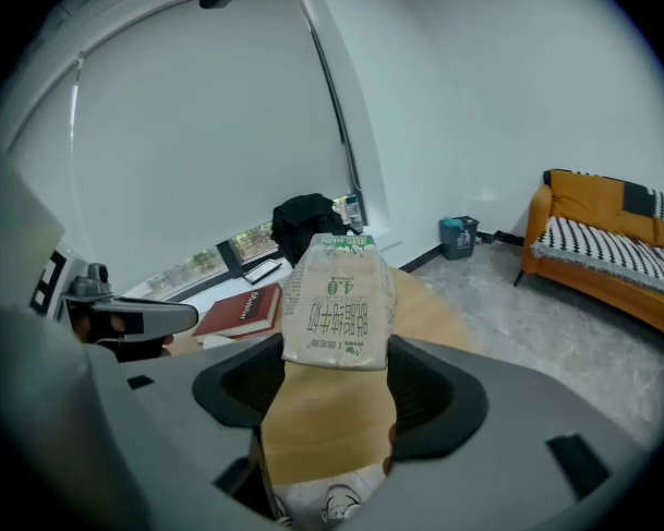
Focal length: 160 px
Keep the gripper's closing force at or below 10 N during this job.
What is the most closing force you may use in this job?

You may use a closing force of at most 10 N.

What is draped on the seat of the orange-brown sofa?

A black-and-white striped throw is draped on the seat of the sofa.

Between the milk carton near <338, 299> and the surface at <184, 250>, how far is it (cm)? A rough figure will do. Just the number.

101

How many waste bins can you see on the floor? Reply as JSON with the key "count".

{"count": 1}

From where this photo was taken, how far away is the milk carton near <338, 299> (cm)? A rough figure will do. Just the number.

9

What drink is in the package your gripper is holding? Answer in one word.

Milk

